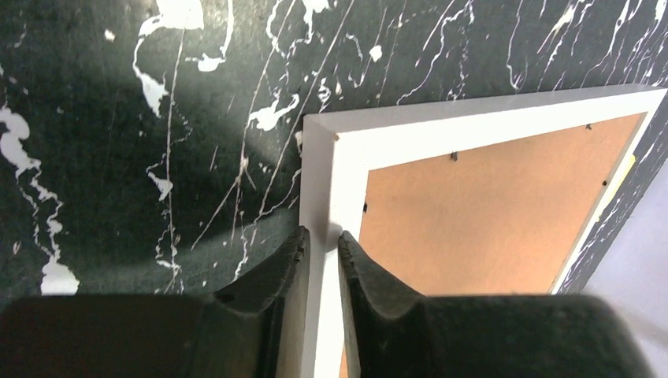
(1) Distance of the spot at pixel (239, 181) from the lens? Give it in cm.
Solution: 14
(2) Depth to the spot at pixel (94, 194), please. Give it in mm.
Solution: 113
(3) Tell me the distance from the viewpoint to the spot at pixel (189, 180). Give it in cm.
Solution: 13
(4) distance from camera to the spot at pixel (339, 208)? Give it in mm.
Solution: 142
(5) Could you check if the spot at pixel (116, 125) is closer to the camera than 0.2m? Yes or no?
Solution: Yes.
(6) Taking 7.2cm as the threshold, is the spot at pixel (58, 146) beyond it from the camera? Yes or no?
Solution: Yes.
